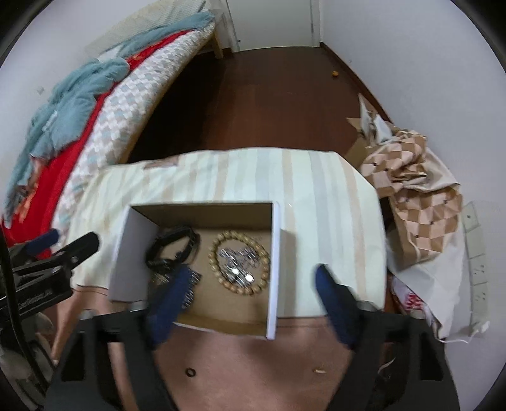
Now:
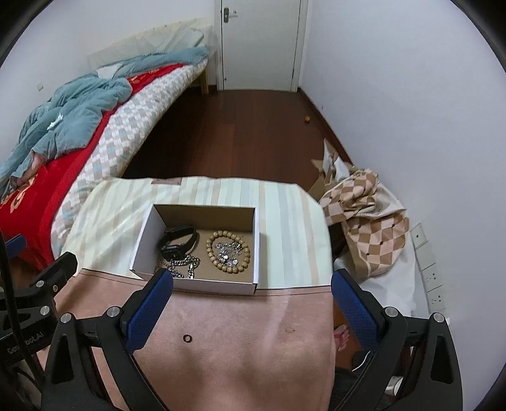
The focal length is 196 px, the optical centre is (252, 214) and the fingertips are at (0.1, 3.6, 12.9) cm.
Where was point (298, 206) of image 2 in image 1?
[341, 187]
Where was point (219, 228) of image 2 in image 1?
[227, 226]
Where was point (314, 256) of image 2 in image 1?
[363, 264]
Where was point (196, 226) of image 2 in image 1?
[196, 225]
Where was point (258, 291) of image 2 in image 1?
[281, 321]
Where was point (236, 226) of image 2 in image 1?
[250, 224]
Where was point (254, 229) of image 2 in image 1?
[273, 234]
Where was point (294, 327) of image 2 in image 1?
[326, 365]
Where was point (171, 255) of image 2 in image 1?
[165, 268]
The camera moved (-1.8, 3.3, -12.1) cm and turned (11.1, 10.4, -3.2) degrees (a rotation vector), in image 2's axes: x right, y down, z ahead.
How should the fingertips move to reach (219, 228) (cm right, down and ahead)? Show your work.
Match in image 1: (227, 226)
Lens distortion: small
With the camera's turn undone = (227, 226) rotated by (-11.1, -10.4, 3.2) degrees = (186, 264)
Shift in y = 264 − 228 = 36 px
Pixels from centre = 264 − 214 = 50 px
Depth = (focal length × move down − pixels from centre × move ahead) / shift = (196 × 3.3 − 50 × (-12.1)) / 36 = (646.8 − (-605)) / 36 = 1251.8 / 36 = 34.8 cm
Right of the camera = (x − centre x) × depth / focal length = (219 − 252) × 34.8 / 196 = -5.9 cm
Down from the camera = (y − centre y) × depth / focal length = (228 − 214) × 34.8 / 196 = 2.5 cm
Offset = (right, down, depth) − fingertips = (-5.9, 2.5, 34.8) − (0.1, 3.6, 12.9) = (-6.0, -1.1, 21.9) cm
Between the fingers? no
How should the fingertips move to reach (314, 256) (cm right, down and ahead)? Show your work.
Match in image 1: (363, 264)
Lens distortion: too large to triangulate
Depth ≈ 32.1 cm
Right of the camera ≈ 10.7 cm
Down from the camera ≈ 7.2 cm
Offset = (right, down, depth) − fingertips = (10.7, 7.2, 32.1) − (0.1, 3.6, 12.9) = (10.6, 3.6, 19.2) cm
Between the fingers? no
